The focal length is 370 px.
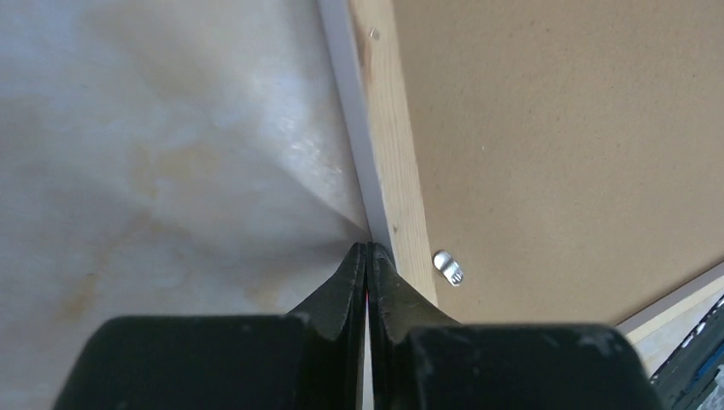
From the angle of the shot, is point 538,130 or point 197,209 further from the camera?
point 538,130

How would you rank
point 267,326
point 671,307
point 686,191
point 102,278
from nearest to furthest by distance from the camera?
point 267,326
point 102,278
point 686,191
point 671,307

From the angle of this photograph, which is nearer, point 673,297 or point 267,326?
point 267,326

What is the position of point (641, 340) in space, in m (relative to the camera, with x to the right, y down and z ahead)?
(0.216, 0.107, 0.288)

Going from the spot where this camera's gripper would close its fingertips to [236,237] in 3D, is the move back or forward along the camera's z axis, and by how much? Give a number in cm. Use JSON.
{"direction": "back", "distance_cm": 1.9}

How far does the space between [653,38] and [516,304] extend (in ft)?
0.489

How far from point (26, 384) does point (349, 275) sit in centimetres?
11.3

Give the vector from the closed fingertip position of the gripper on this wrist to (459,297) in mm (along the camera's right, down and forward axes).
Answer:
(45, 26, 33)

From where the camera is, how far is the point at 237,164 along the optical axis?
0.122 m

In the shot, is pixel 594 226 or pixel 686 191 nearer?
pixel 594 226

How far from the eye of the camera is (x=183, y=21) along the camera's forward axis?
0.102 m

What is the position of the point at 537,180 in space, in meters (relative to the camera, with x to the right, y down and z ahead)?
(0.082, -0.012, 0.177)

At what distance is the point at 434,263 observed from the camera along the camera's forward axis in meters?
0.168

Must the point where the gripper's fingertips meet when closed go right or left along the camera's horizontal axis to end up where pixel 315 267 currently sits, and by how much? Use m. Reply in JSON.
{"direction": "left", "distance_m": 0.021}

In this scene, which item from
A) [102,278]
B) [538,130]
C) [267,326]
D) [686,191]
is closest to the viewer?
[267,326]

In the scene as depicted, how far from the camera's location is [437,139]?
0.481 feet

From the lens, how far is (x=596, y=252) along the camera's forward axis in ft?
0.714

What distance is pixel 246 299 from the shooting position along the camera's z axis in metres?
0.140

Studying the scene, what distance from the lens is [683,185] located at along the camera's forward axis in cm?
23.2

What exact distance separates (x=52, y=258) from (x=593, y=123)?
0.225m

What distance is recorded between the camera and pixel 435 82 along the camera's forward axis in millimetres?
138

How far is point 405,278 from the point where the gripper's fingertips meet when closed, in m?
0.019

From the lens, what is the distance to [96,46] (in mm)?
97

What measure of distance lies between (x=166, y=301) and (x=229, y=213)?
38mm

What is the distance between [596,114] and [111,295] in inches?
8.55

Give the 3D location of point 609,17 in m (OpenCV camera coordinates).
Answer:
(0.107, -0.083, 0.161)
